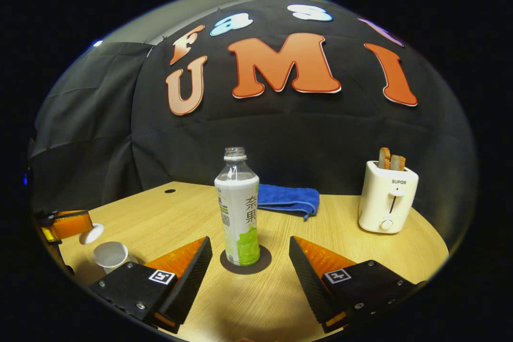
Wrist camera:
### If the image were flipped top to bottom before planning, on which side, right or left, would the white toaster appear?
right

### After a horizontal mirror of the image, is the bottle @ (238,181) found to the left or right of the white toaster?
right

